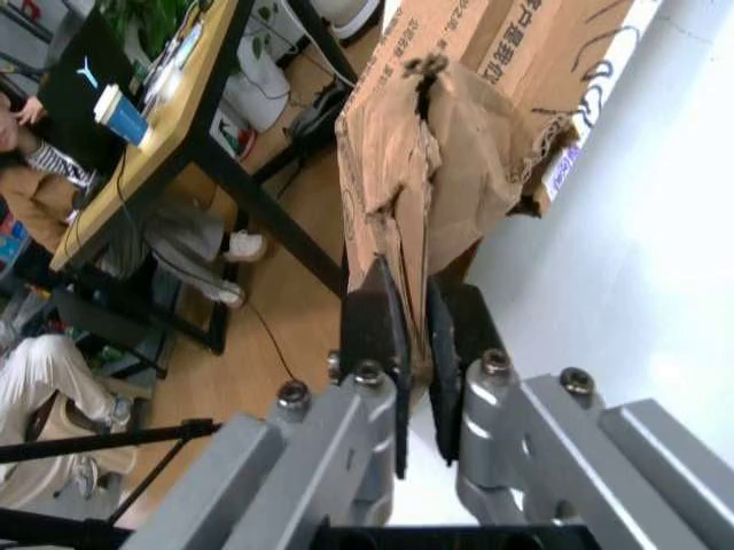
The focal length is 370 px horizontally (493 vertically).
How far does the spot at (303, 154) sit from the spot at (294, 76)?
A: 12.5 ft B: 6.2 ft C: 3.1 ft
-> C
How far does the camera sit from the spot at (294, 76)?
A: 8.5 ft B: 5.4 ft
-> A
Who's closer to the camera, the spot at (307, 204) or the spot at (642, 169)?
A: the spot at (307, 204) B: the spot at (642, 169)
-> B
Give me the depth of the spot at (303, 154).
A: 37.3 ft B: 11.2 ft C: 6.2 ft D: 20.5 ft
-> C
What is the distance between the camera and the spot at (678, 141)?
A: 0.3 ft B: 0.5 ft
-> B
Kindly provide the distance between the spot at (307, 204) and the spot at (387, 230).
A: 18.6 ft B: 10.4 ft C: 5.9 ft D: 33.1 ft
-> C
